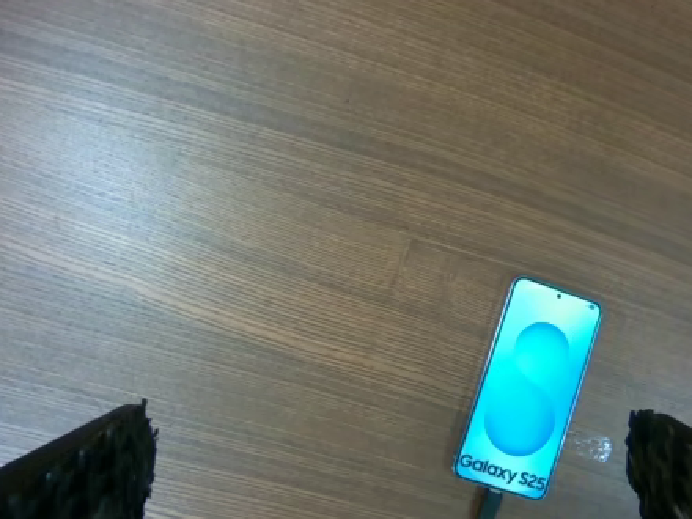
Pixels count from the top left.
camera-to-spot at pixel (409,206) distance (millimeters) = 358
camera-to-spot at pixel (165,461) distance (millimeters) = 345
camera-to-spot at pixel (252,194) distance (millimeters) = 355
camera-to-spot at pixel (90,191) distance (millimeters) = 352
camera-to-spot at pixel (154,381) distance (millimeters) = 347
